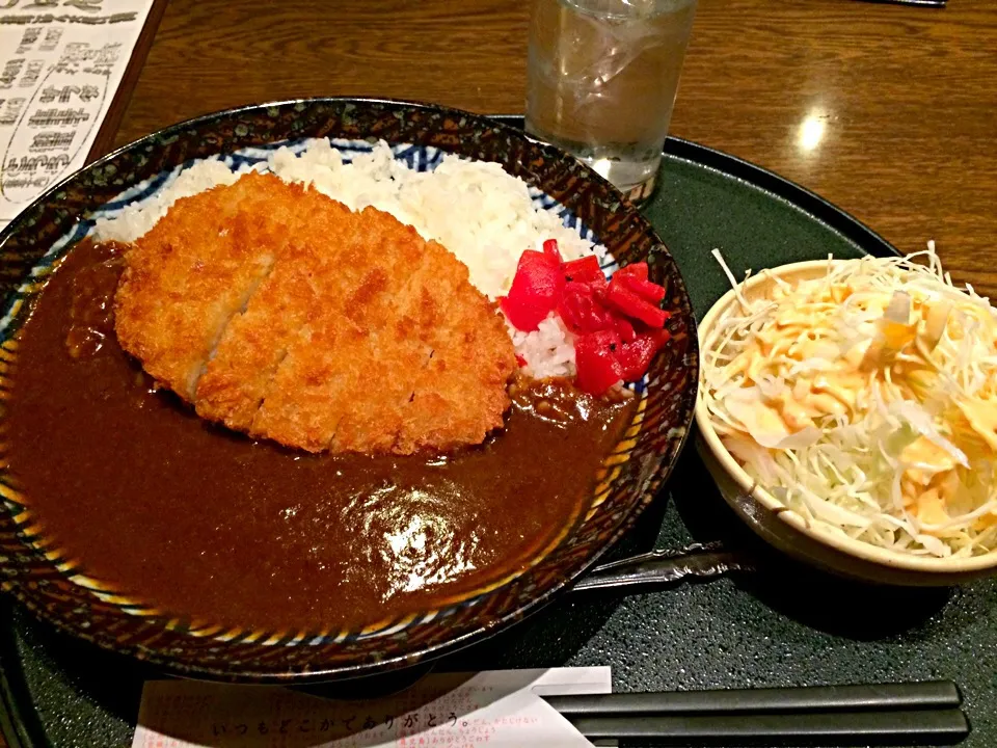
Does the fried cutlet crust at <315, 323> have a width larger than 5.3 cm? yes
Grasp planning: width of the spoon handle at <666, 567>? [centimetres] 1.2 cm
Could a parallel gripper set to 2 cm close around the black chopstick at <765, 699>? yes
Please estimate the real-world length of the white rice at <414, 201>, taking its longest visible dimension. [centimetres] 22.9 cm
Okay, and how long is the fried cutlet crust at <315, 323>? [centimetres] 15.8 cm
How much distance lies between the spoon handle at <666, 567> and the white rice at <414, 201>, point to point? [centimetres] 20.4 cm
